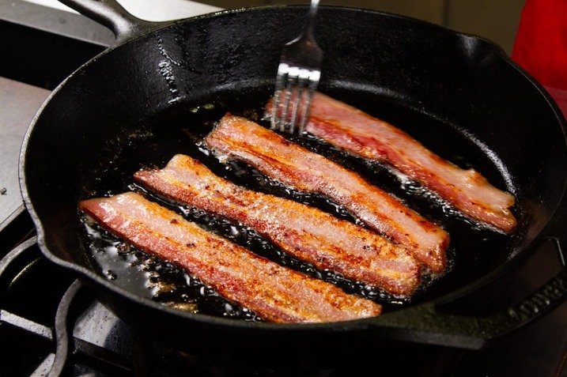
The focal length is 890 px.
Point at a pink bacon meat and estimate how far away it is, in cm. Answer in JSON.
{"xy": [226, 263], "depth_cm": 49.1}
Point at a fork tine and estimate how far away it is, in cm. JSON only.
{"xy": [277, 97], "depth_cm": 59.3}
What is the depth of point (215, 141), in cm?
57.2
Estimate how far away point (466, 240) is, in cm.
51.5
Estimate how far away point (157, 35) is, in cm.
58.9
